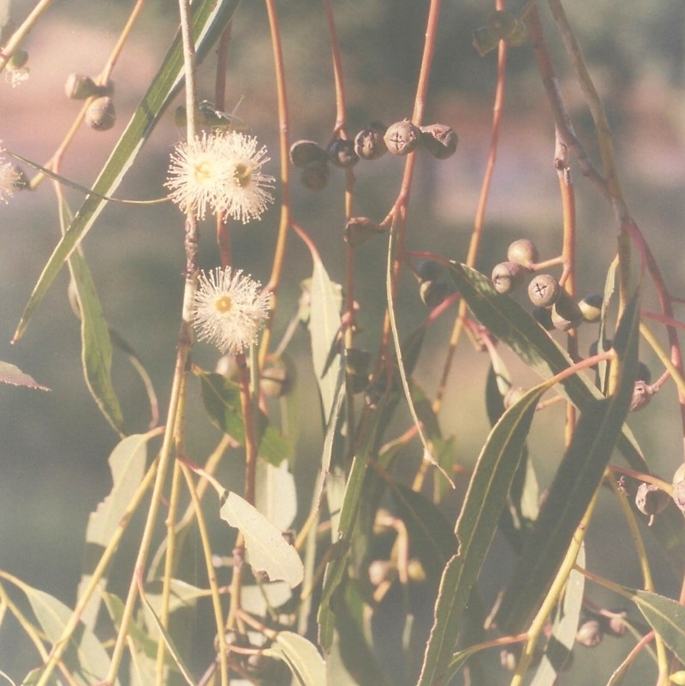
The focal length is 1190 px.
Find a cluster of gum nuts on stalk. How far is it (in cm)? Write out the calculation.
Position in the image: (369, 148)
Edges: (294, 164), (455, 133)
Size in the image = sqrt((455 - 294)^2 + (164 - 133)^2) = 164 px
Physical size ≈ 5.4 cm
Depth = focal length * physical size / size in the image = 1190 * 5.4 / 164 = 39.2 cm
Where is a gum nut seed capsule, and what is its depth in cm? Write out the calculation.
Position in the image: (360, 230)
Edges: (343, 235), (381, 227)
Size in the image = sqrt((381 - 343)^2 + (235 - 227)^2) = 39 px
Physical size ≈ 1.2 cm
Depth = focal length * physical size / size in the image = 1190 * 1.2 / 39 = 36.6 cm
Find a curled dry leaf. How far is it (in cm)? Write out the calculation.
Position in the image: (263, 541)
Edges: (226, 498), (298, 583)
Size in the image = sqrt((298 - 226)^2 + (583 - 498)^2) = 111 px
Physical size ≈ 3.5 cm
Depth = focal length * physical size / size in the image = 1190 * 3.5 / 111 = 37.5 cm
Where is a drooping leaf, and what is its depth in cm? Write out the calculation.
Position in the image: (573, 486)
Edges: (509, 630), (637, 299)
Size in the image = sqrt((637 - 509)^2 + (630 - 299)^2) = 355 px
Physical size ≈ 10.1 cm
Depth = focal length * physical size / size in the image = 1190 * 10.1 / 355 = 33.9 cm
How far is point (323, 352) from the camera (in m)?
0.41
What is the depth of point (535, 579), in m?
0.34
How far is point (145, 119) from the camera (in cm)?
38.5
